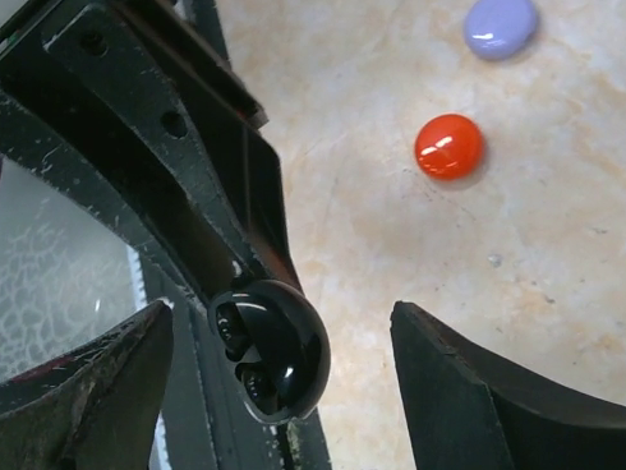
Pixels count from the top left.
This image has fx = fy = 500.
the depth at pixel [58, 110]?
A) 16 centimetres B) 11 centimetres
-> A
depth of pixel [233, 349]
A) 23 centimetres B) 15 centimetres C) 10 centimetres D) 7 centimetres
-> B
How far from the camera would you say pixel [114, 130] is?
A) 18 centimetres B) 11 centimetres
-> A
What is the distance between pixel [114, 130] and pixel [502, 28], measured point to point?
A) 20 centimetres B) 29 centimetres C) 44 centimetres
-> B
Find the real distance, not the image one, between pixel [118, 129] and pixel [552, 67].
A) 15 centimetres B) 31 centimetres
-> B
